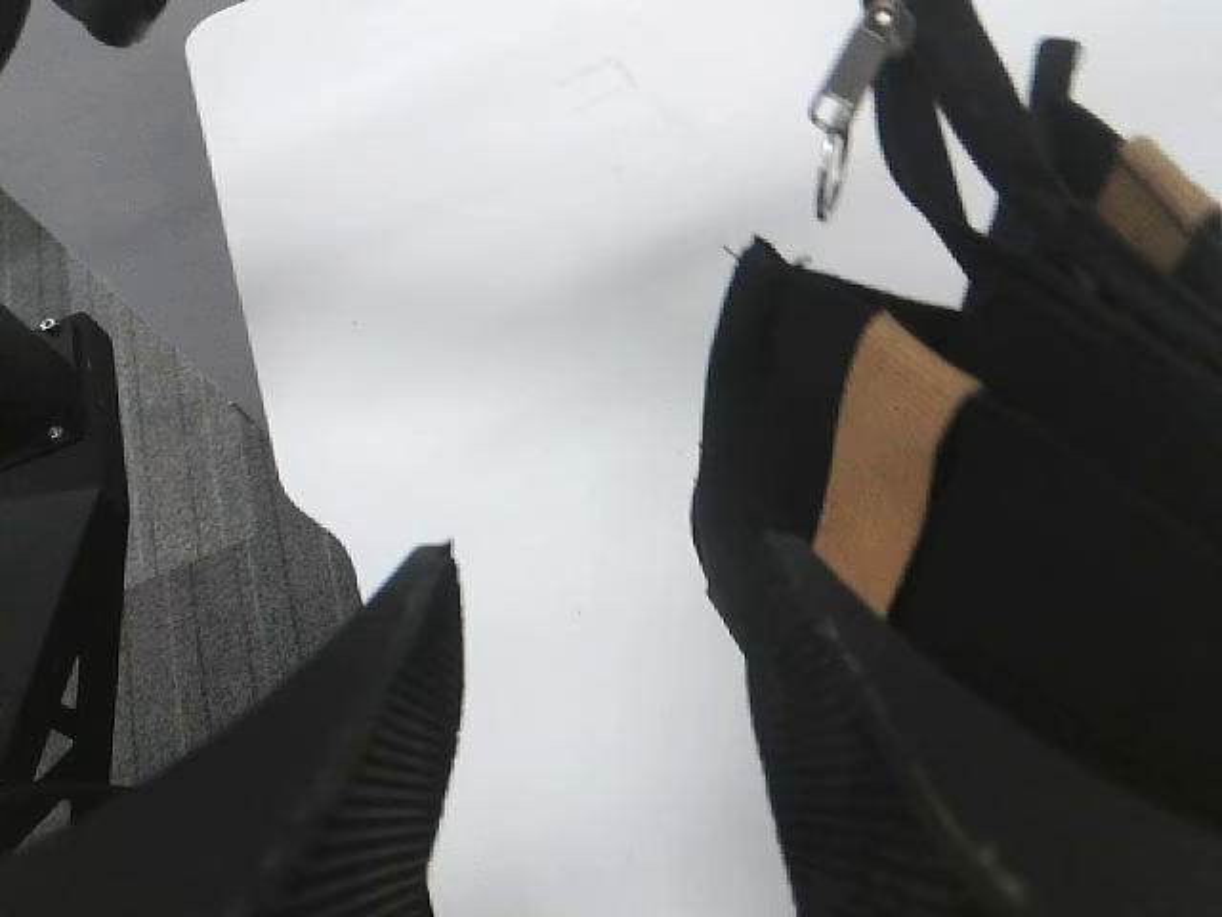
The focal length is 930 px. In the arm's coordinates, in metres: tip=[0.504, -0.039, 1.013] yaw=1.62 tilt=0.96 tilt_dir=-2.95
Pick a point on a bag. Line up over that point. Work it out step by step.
Bag: pixel (1070, 612)
Spot straight below the gripper: (735, 836)
Gap right in the image ≈ 0.084 m
Gap up in the image ≈ 0.027 m
Image right, in the arm's axes = (cos(yaw), sin(yaw)) = (cos(1.62), sin(1.62)) = (-0.049, 0.999)
Image up, in the arm's axes = (-sin(yaw), cos(yaw)) = (-0.999, -0.049)
Move = gap right × image right + gap up × image up = 0.084 × (-0.049, 0.999) + 0.027 × (-0.999, -0.049) = (-0.031, 0.083) m
Goal = tip + move = (0.504, -0.039) + (-0.031, 0.083) = (0.473, 0.044) m
Distance to move = √((-0.031)² + 0.083²) = 0.089 m
Already lined up (within 0.02 m)? 0.089 ≥ 0.02, so no
